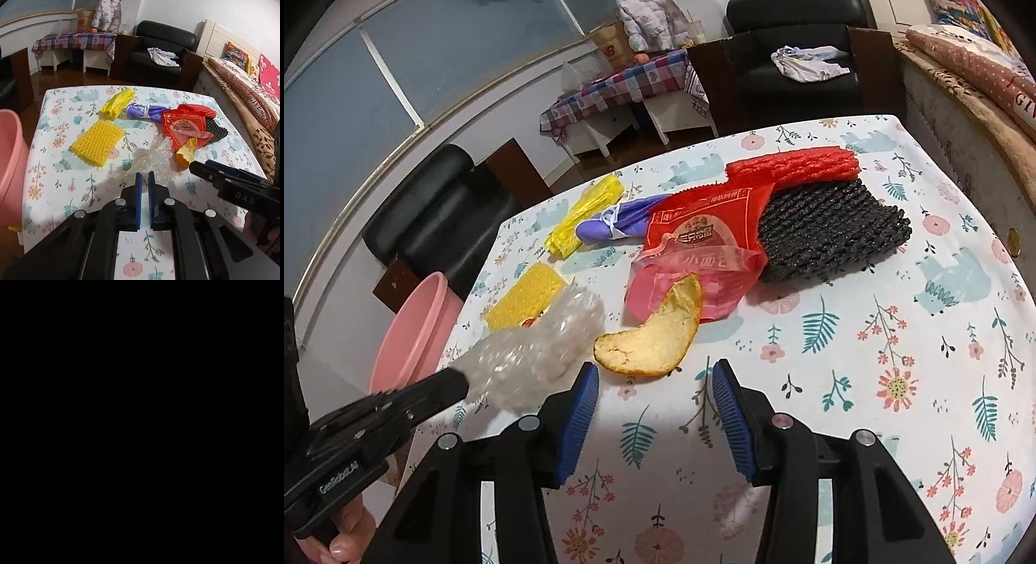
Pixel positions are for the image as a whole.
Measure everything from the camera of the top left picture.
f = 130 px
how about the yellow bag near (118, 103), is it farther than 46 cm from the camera no
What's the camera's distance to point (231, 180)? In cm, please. ~10.5 cm
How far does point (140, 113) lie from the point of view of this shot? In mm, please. ~255 mm
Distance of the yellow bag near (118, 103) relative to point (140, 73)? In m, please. ~1.222 m
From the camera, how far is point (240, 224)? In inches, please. ~5.7 in
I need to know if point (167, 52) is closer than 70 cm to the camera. no
